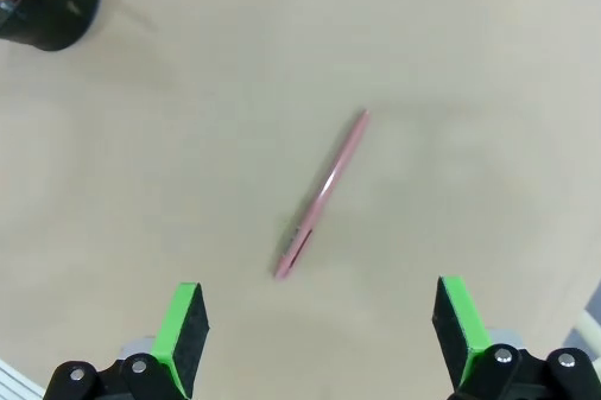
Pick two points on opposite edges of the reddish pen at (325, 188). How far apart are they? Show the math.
Real span ≈ 13.9 cm
Edges: (279, 278), (366, 112)
Span in pixels = sqrt((366 - 279)^2 + (278 - 112)^2) = 187 px
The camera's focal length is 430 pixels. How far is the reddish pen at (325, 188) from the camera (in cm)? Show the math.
Distance = focal length * real span / span in pixels = 430 * 13.9 / 187 = 32.0 cm
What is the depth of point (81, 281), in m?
0.322
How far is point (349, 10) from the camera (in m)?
0.300
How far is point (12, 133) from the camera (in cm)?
30.4
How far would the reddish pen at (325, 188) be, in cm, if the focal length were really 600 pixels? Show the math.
Distance = focal length * real span / span in pixels = 600 * 13.9 / 187 = 44.6 cm
